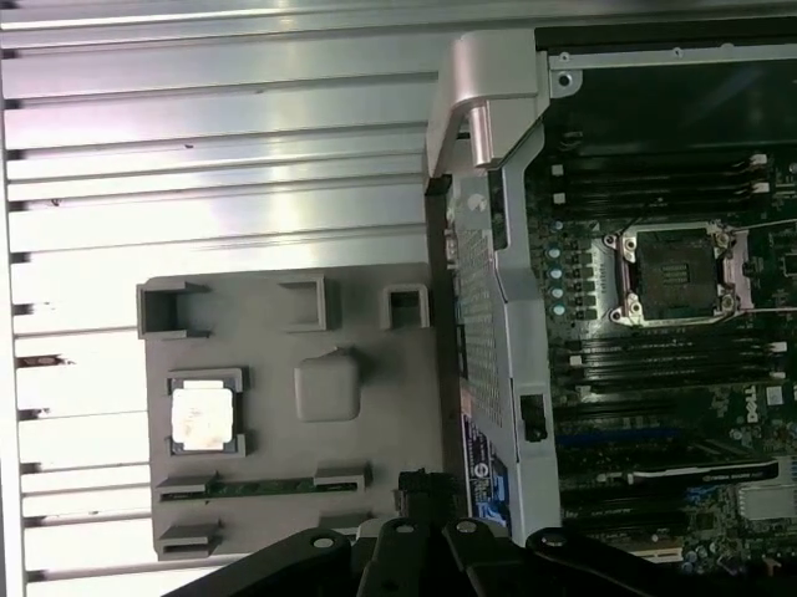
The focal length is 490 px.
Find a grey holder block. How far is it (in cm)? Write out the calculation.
Pixel: (158, 299)
Edge pixels: (173, 281), (173, 338)
Apparent span = 338 - 281 = 57 px
True span ≈ 3.9 cm
Distance from the camera = focal length × true span / apparent span = 490 × 3.9 / 57 = 33.5 cm
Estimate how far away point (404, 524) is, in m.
0.11
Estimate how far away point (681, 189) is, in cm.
36.3
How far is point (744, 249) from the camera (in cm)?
35.2
